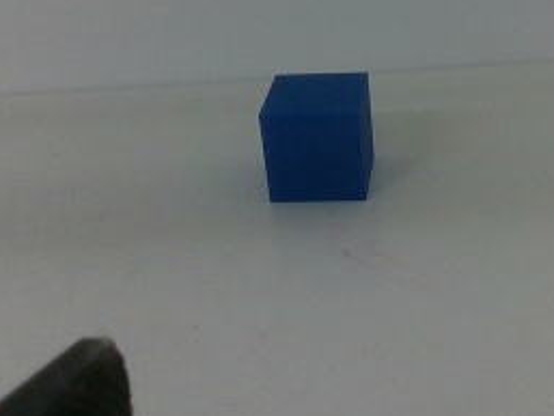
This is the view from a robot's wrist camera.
Input: I'm curious how wide the blue cube is. I need it in centimetres.
Output: 5.4
